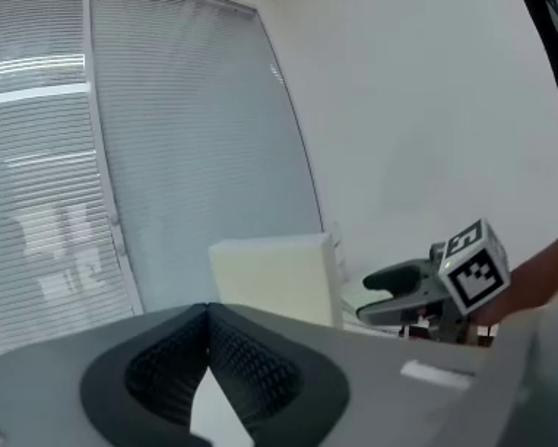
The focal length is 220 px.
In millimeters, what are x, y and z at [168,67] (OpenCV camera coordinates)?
(-437, -674, 723)

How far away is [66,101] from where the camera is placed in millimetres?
440

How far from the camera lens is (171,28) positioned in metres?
0.725

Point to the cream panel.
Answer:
[276, 279]

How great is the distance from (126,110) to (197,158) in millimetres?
340

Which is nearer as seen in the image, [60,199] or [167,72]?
[60,199]

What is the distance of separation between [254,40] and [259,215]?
110.3cm

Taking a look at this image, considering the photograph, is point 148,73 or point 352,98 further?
point 352,98

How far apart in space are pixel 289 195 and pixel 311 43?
109.3cm

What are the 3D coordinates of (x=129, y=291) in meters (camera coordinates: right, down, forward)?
(-0.481, 0.243, 0.609)

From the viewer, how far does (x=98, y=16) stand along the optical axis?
475 mm

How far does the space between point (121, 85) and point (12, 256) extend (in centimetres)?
72.0

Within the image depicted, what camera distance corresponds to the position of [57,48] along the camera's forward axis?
38.1 centimetres

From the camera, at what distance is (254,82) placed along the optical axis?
1078 mm

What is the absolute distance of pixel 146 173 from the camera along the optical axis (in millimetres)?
666

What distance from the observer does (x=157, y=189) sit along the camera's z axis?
694 millimetres

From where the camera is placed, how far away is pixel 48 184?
42.5cm
